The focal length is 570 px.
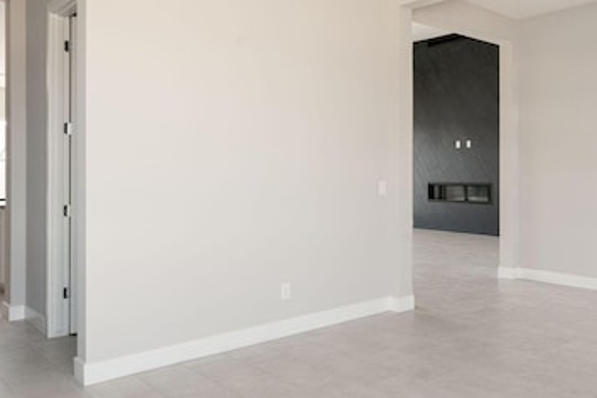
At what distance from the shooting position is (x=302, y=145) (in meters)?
4.42

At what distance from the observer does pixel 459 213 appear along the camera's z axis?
10186mm

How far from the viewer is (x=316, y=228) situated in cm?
453

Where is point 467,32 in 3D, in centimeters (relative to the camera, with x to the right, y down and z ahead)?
(177, -173, 573)

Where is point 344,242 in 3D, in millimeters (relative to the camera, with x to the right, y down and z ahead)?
(392, 350, 4717)

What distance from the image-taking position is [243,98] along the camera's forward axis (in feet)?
13.3

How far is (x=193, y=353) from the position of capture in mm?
3880

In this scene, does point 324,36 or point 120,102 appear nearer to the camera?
point 120,102

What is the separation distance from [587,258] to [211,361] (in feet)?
13.4

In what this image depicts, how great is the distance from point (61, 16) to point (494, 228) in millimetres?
7536

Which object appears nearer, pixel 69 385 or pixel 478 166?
pixel 69 385

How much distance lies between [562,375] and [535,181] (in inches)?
130

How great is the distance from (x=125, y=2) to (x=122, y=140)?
0.83 metres

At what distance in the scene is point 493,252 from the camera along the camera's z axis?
26.8 ft

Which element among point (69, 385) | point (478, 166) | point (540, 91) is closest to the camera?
point (69, 385)

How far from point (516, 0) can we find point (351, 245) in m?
3.08

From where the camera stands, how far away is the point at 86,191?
3.45 metres

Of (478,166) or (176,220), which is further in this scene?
(478,166)

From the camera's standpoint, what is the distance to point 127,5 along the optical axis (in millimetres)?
3528

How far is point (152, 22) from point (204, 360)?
2.17 m

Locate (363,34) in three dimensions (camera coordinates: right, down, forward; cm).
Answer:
(56, -140, 476)

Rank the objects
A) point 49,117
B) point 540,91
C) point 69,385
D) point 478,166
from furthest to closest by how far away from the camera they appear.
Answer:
point 478,166
point 540,91
point 49,117
point 69,385

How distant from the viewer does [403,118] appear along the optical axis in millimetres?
4997
